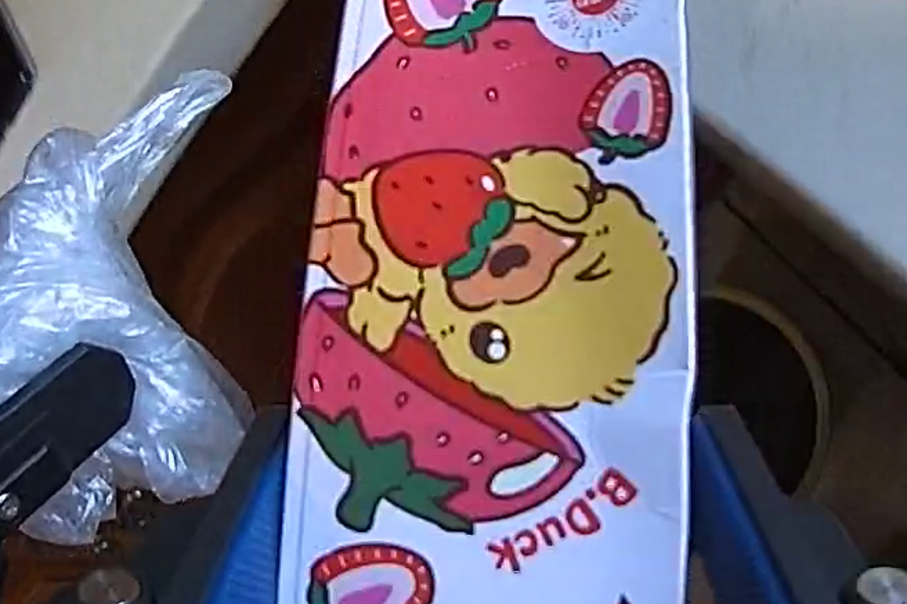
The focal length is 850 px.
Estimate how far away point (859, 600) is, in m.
0.074
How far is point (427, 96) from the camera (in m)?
0.121
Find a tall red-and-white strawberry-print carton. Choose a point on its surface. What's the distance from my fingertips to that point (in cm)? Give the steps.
Where the fingertips would meet: pixel (499, 432), depth ≈ 12.9 cm
Tall red-and-white strawberry-print carton: pixel (480, 571), depth ≈ 9.6 cm
Forward = object depth - fingertip depth = 9.6 - 12.9 = -3.3 cm
Right of the fingertips ≈ -0.3 cm
Down from the fingertips ≈ 0.9 cm
Distance = √(forward² + right² + down²) = √((-3.3)² + (-0.3)² + 0.9²) = 3.4 cm
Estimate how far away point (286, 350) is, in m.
0.529
